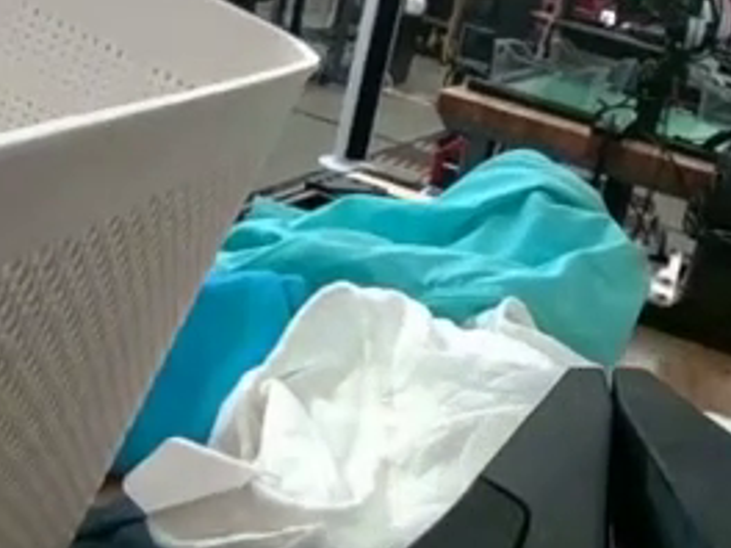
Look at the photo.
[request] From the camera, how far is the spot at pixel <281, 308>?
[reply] Estimated at 46.9cm.
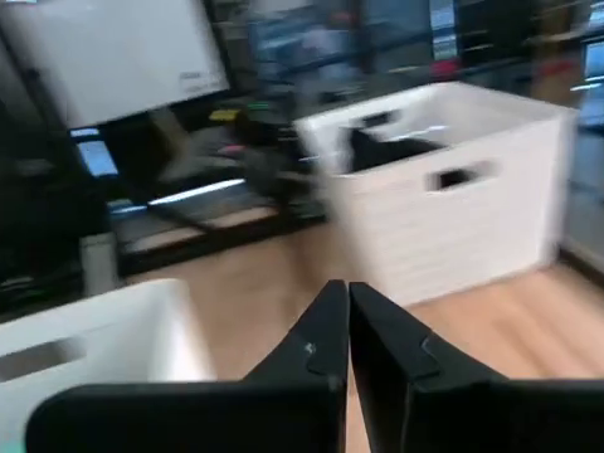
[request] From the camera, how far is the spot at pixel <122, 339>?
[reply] Estimated at 36.1cm.
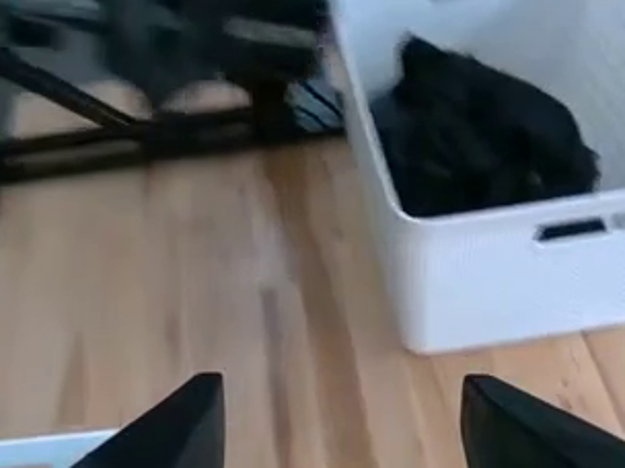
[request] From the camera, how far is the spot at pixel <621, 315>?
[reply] Estimated at 65.0cm.
